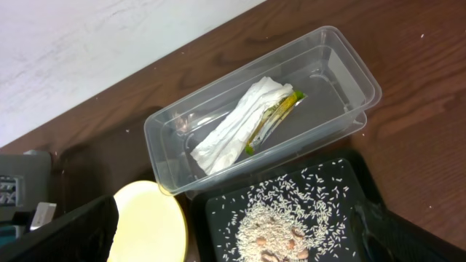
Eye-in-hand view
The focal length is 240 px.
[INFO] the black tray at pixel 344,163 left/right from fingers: 6.8 in right
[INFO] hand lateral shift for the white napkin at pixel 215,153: 1.1 in left
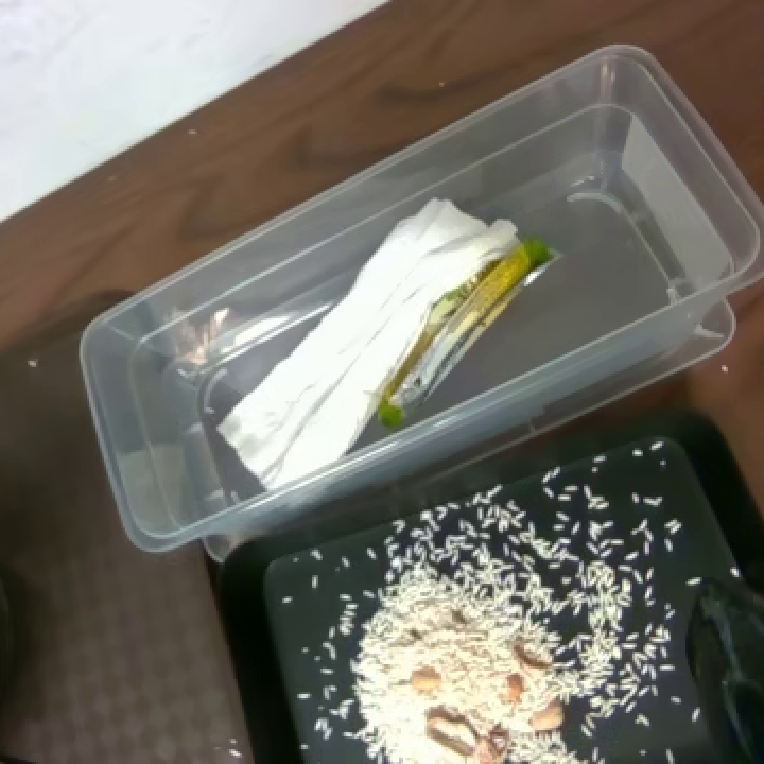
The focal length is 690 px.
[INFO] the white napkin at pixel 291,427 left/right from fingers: 1.2 in left
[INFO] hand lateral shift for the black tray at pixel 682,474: 7.0 in right
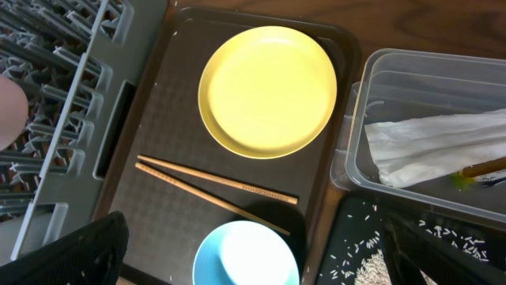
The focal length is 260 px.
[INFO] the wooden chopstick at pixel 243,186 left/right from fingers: 0.5 in left
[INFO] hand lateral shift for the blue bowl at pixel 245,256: 0.3 in left
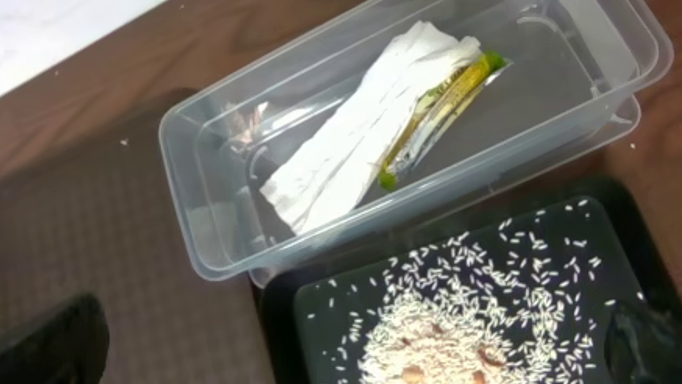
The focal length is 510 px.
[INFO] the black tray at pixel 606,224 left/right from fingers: 7.1 in right
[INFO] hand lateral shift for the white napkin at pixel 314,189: 1.2 in left
